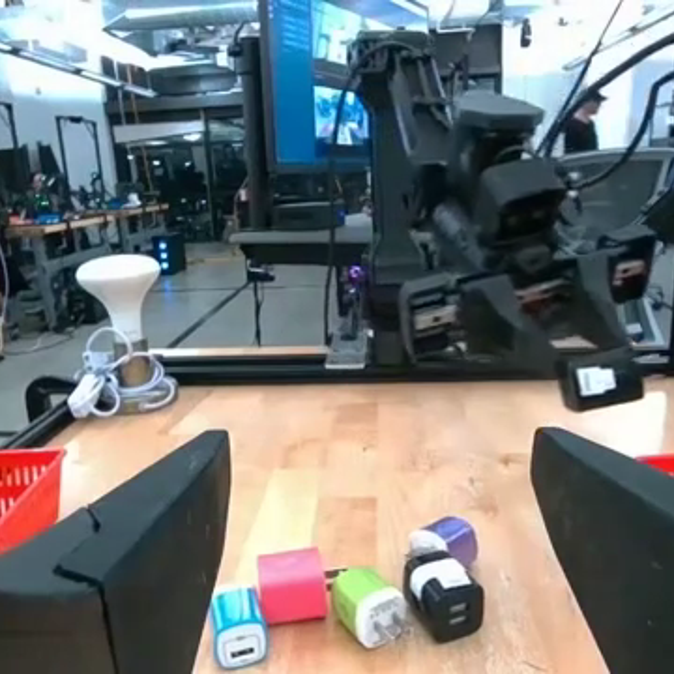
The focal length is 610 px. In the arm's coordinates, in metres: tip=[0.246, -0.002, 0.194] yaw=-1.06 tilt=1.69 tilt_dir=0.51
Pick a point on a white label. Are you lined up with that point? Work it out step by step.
White label: at (594, 377)
Going straight down, the gripper lands: below the image
Error right in the image ≈ 0.146 m
Error up in the image ≈ 0.246 m
Image right, in the arm's axes = (cos(yaw), sin(yaw)) = (cos(-1.06), sin(-1.06)) = (0.489, -0.872)
Image up, in the arm's axes = (-sin(yaw), cos(yaw)) = (0.872, 0.489)
Move = error right × image right + error up × image up = 0.146 × (0.489, -0.872) + 0.246 × (0.872, 0.489) = (0.286, -0.007) m
Goal = tip + move = (0.246, -0.002) + (0.286, -0.007) = (0.532, -0.009) m
Length of the move = √(0.286² + (-0.007)²) = 0.286 m
Lined up (within 0.02 m)? 0.286 ≥ 0.02, so no
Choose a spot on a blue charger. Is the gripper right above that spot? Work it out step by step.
Blue charger: at (236, 620)
Going straight down, the gripper lands: below the image
Error right in the image ≈ -0.069 m
Error up in the image ≈ 0.194 m
Image right, in the arm's axes = (cos(yaw), sin(yaw)) = (cos(-1.06), sin(-1.06)) = (0.489, -0.872)
Image up, in the arm's axes = (-sin(yaw), cos(yaw)) = (0.872, 0.489)
Move = error right × image right + error up × image up = -0.069 × (0.489, -0.872) + 0.194 × (0.872, 0.489) = (0.135, 0.155) m
Goal = tip + move = (0.246, -0.002) + (0.135, 0.155) = (0.381, 0.153) m
Length of the move = √(0.135² + 0.155²) = 0.206 m
Lined up (within 0.02 m)? 0.206 ≥ 0.02, so no
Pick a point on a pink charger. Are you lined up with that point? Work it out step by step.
Pink charger: at (291, 570)
Going straight down, the gripper lands: below the image
Error right in the image ≈ -0.040 m
Error up in the image ≈ 0.227 m
Image right, in the arm's axes = (cos(yaw), sin(yaw)) = (cos(-1.06), sin(-1.06)) = (0.489, -0.872)
Image up, in the arm's axes = (-sin(yaw), cos(yaw)) = (0.872, 0.489)
Move = error right × image right + error up × image up = -0.040 × (0.489, -0.872) + 0.227 × (0.872, 0.489) = (0.178, 0.146) m
Goal = tip + move = (0.246, -0.002) + (0.178, 0.146) = (0.424, 0.144) m
Length of the move = √(0.178² + 0.146²) = 0.230 m
Lined up (within 0.02 m)? 0.230 ≥ 0.02, so no
